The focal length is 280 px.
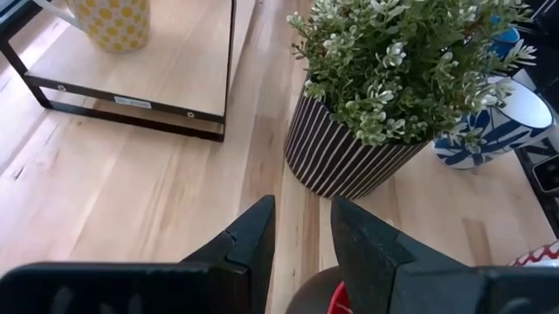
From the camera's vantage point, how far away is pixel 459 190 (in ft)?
1.22

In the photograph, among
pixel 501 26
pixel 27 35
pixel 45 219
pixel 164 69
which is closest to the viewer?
pixel 501 26

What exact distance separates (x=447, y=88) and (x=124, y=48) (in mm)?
324

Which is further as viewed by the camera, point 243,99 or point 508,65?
point 243,99

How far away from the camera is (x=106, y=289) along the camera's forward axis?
3.5 centimetres

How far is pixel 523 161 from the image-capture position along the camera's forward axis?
1.398ft

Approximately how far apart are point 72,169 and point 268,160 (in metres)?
0.20

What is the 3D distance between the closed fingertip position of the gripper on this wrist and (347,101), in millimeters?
132

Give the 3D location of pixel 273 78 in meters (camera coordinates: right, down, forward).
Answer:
(-0.011, -0.119, 0.416)

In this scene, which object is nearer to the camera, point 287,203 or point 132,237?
point 132,237

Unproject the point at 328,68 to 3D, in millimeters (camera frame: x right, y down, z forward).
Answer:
(36, -69, 215)

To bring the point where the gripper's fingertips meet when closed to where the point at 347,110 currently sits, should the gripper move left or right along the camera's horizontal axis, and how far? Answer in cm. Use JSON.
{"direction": "right", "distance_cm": 3.9}

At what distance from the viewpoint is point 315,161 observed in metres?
0.29

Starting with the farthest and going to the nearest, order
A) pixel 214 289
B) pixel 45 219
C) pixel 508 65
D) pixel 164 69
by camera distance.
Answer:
1. pixel 164 69
2. pixel 45 219
3. pixel 508 65
4. pixel 214 289

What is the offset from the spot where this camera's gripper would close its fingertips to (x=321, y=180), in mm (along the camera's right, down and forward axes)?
(33, 4, 192)

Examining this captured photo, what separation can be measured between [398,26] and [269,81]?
0.828 ft

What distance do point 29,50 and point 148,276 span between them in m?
0.46

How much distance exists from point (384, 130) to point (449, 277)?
16.7 centimetres

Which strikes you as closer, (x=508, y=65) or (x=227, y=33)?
(x=508, y=65)

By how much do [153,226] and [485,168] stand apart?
0.44 metres

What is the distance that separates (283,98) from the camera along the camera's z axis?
399 millimetres

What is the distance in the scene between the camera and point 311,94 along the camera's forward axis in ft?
0.71

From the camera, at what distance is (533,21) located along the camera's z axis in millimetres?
695

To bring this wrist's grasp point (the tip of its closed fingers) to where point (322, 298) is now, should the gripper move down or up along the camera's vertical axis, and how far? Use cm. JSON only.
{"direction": "down", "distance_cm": 6.9}

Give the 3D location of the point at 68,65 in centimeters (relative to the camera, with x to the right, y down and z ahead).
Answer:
(-22.2, -9.8, 29.2)

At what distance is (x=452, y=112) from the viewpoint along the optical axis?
0.624ft

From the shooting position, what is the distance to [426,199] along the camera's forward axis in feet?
1.16
